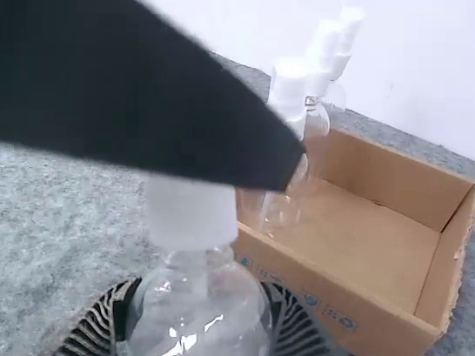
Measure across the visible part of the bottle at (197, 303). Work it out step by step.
Real size ≈ 3.9 cm
Edges: (135, 294), (270, 314)
Apparent size = √((270 - 135)² + (314 - 294)²) = 136 px
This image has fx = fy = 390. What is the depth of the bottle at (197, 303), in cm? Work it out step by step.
Depth = focal length × real size / apparent size = 390 × 3.9 / 136 = 11.2 cm
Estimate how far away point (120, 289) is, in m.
0.120
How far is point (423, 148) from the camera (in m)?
0.419
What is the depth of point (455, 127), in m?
0.409
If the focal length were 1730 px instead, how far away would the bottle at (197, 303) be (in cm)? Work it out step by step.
Depth = focal length × real size / apparent size = 1730 × 3.9 / 136 = 49.6 cm
